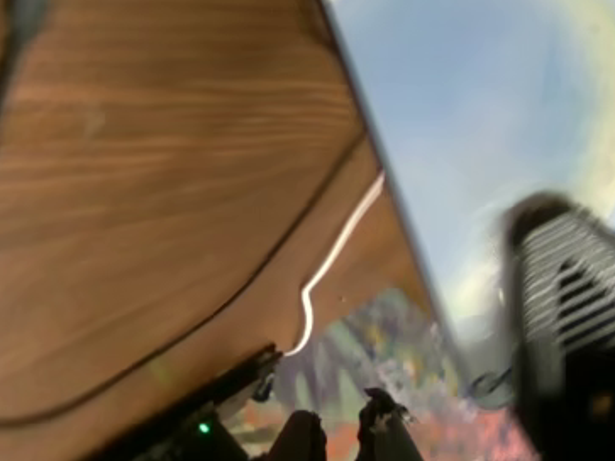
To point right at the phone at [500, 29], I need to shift 4 centimeters to the right and 6 centimeters up.
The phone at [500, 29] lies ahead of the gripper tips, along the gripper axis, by 7 centimeters.
